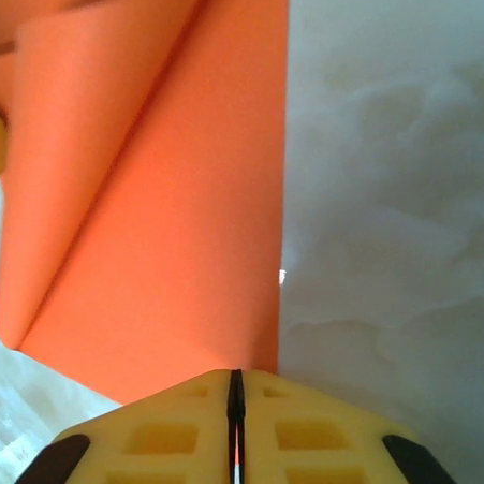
**Question:** to point at the orange paper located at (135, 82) how must the gripper move in left right and up down
Reply in plain English.
**Answer:** Just 19 millimetres left and 63 millimetres up.

**Question:** Find the depth of the orange paper. Reply in plain English.
**Answer:** 77 millimetres.

